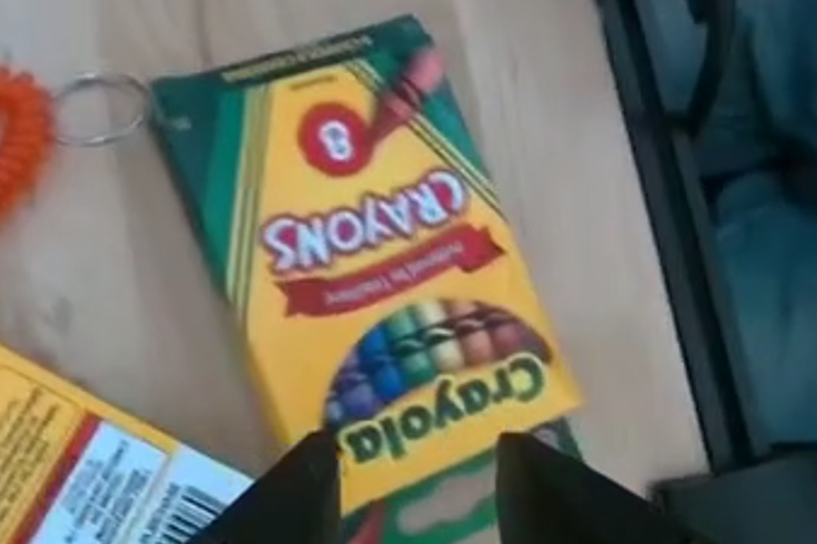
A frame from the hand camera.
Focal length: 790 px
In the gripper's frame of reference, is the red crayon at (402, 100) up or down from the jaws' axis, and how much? 0.041 meters up
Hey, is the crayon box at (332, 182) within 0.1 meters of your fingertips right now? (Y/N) Y
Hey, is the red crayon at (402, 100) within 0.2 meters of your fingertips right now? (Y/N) Y
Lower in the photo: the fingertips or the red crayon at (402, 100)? the fingertips
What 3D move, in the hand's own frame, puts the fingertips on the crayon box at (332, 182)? 0.013 meters left, then 0.025 meters up, then 0.080 meters forward
